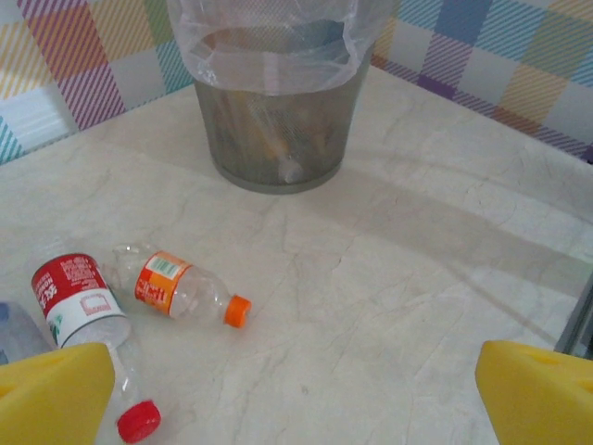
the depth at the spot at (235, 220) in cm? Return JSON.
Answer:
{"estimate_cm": 48.6}
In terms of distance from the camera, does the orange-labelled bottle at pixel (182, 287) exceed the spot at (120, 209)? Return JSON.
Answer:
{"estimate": false}
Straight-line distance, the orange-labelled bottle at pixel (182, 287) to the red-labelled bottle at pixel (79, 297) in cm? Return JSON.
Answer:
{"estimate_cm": 9.3}
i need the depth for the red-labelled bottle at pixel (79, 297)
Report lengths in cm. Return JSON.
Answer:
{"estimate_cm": 33.7}
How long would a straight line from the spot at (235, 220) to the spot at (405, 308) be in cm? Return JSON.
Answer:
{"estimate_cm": 23.9}
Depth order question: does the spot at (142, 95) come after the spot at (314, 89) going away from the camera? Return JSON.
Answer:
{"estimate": true}
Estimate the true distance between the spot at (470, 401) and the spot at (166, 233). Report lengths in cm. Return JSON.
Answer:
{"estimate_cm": 38.9}
